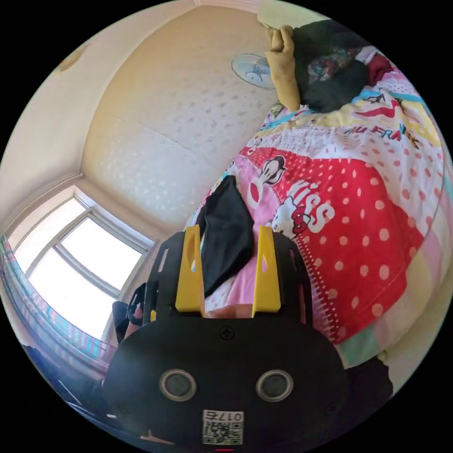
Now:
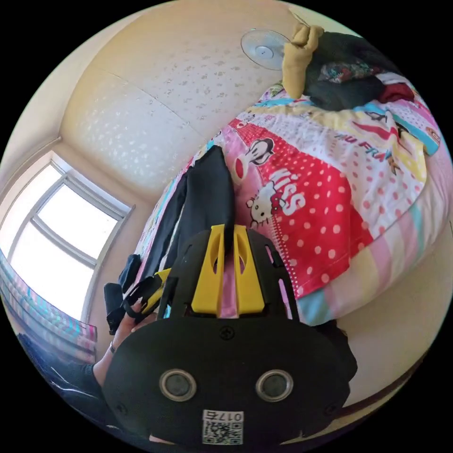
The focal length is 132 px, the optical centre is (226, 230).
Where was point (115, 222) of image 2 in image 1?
[140, 255]
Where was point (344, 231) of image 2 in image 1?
[394, 235]
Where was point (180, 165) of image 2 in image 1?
[199, 198]
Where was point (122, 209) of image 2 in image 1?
[146, 243]
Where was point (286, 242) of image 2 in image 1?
[319, 268]
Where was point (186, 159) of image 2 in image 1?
[204, 192]
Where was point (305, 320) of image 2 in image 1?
[347, 365]
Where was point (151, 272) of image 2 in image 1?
hidden
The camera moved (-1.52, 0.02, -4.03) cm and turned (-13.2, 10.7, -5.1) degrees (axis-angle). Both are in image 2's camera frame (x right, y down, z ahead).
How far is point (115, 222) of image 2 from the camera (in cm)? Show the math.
Same point in image 1: (140, 255)
Lens distortion: too large to triangulate
Depth: about 165.6 cm
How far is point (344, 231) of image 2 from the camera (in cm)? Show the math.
Same point in image 1: (394, 235)
Lens distortion: too large to triangulate
Depth: about 11.0 cm
